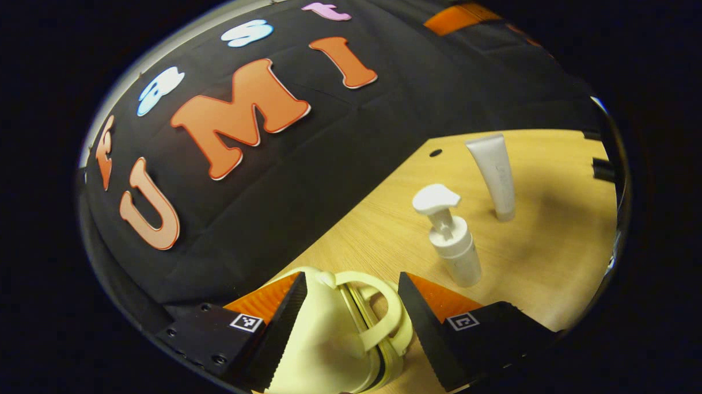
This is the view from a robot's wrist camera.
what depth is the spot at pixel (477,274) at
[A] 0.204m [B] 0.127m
[A] 0.204m
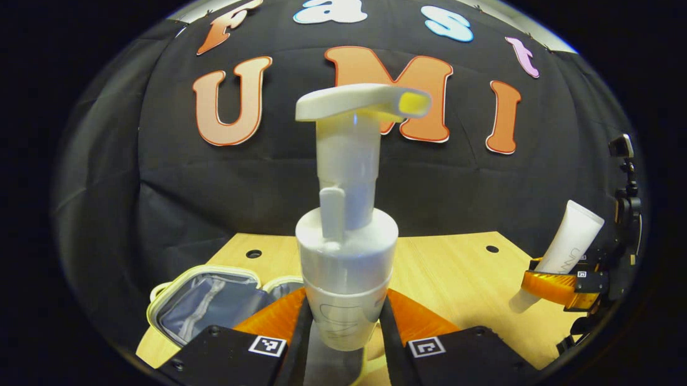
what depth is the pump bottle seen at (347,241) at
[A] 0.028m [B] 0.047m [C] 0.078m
[C] 0.078m
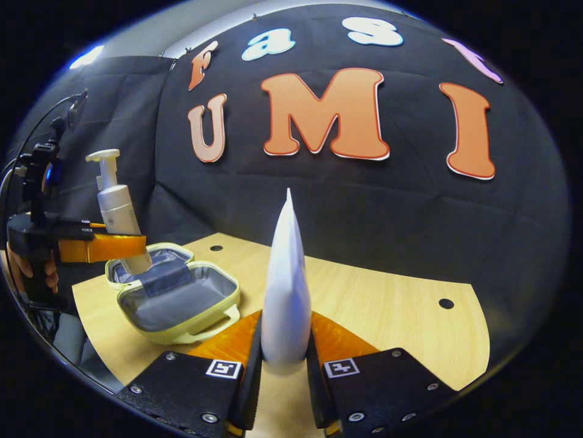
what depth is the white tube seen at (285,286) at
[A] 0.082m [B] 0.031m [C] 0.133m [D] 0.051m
[A] 0.082m
